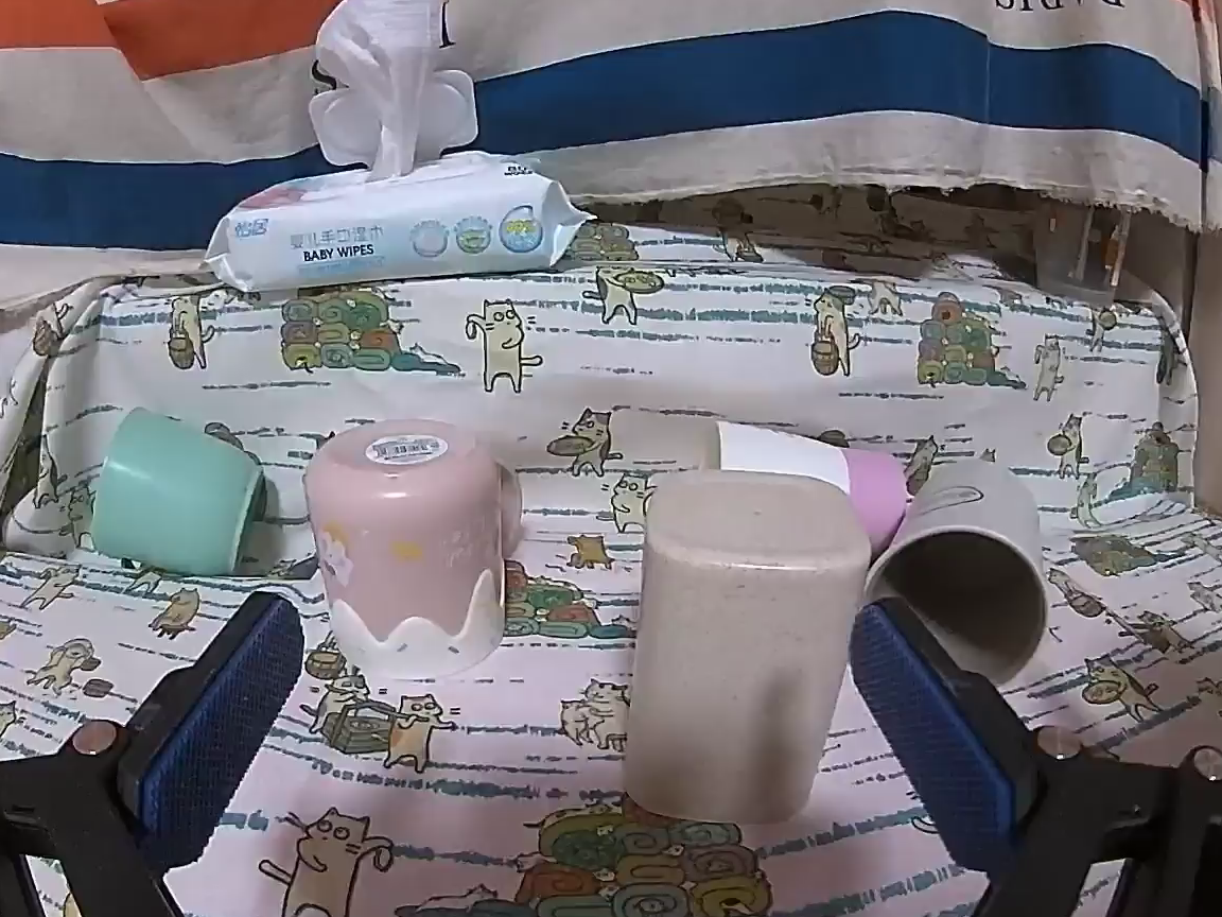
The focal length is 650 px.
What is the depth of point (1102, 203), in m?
0.324
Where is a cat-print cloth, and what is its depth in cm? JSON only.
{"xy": [430, 886], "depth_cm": 15.5}
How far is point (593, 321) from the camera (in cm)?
35.7
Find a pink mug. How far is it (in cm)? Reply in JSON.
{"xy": [413, 507], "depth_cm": 23.6}
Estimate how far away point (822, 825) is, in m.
0.173
